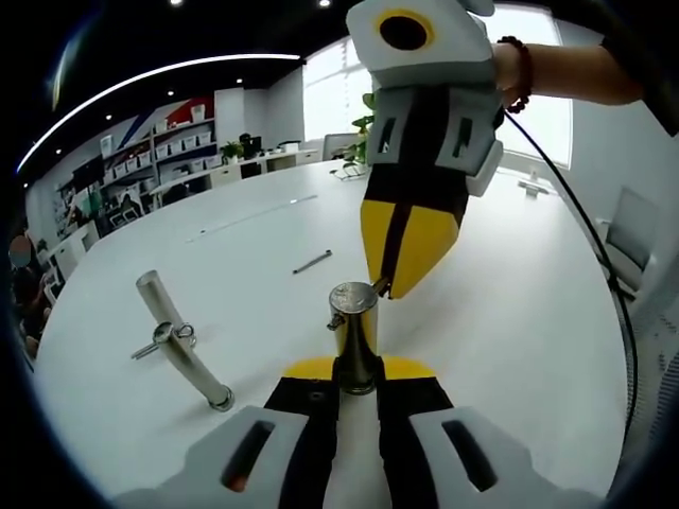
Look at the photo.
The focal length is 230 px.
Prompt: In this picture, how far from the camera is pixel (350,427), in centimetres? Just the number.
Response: 9.3

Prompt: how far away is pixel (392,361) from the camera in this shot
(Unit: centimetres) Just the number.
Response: 10.0

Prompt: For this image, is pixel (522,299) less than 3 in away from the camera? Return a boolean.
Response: False

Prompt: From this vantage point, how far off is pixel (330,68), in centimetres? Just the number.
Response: 280.3

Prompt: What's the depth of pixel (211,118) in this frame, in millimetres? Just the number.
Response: 3557

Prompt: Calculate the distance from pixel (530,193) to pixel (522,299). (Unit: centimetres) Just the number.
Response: 66.7

